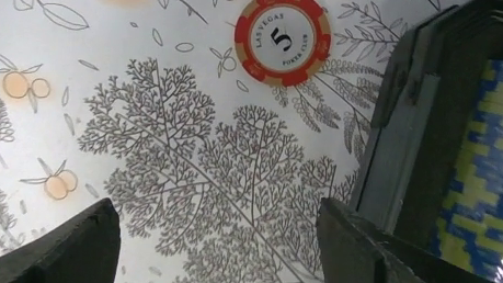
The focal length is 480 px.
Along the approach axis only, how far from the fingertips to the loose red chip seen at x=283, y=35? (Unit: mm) 80 mm
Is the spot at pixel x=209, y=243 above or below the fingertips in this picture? Below
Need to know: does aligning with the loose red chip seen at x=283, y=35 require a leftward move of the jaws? No
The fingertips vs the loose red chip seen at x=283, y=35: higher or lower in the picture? Lower
